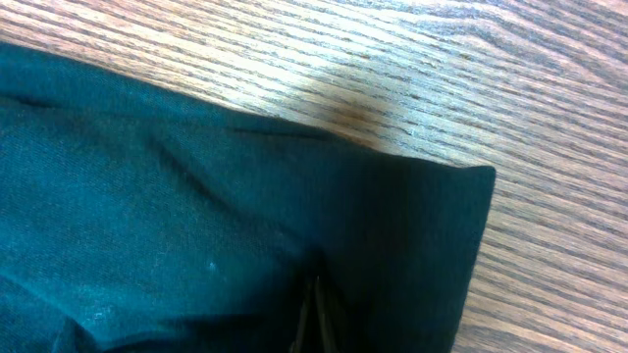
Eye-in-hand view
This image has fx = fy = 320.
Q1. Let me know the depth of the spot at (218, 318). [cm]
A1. approx. 10.8 cm

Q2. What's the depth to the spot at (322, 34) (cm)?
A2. approx. 9.8 cm

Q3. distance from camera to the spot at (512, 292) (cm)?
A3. approx. 9.9 cm

